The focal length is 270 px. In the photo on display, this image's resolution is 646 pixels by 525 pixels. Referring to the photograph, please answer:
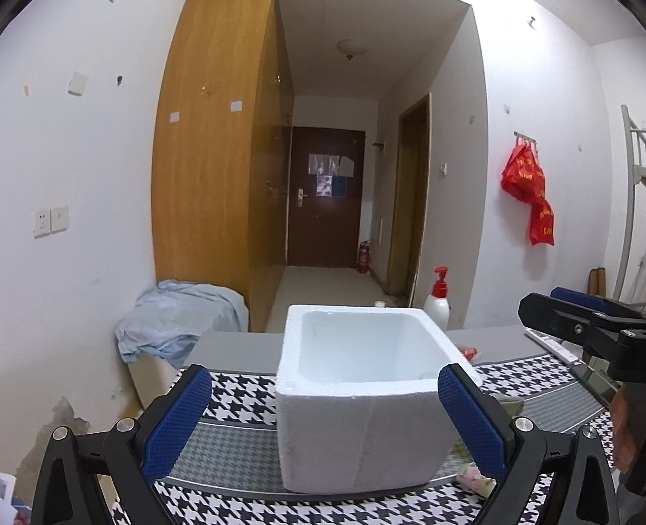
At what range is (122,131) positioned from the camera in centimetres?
92.6

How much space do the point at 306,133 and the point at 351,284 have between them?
2.233 metres

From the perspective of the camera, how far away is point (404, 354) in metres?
0.341

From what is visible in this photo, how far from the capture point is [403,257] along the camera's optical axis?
2942mm

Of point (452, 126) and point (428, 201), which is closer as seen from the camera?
point (452, 126)

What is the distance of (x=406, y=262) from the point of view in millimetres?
2946

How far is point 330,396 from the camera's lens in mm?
183

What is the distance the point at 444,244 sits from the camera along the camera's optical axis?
180.4 centimetres

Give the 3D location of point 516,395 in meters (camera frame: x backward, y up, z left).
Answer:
(-0.369, -0.236, -0.361)

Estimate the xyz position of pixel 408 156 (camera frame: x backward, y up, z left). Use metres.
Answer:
(-2.677, 1.143, -0.897)

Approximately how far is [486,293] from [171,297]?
70.71 inches

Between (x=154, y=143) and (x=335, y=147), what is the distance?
287.3 centimetres

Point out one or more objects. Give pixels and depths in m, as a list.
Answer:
- red bag [529,190]: 1.184 m
- light blue cloth [175,319]: 1.094 m
- wooden wardrobe [220,154]: 1.289 m

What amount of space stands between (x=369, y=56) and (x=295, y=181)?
2046 millimetres

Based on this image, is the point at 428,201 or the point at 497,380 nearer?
the point at 497,380

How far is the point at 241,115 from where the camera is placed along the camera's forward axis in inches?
49.00

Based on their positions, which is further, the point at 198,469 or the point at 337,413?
the point at 198,469

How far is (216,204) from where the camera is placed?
135.2 cm
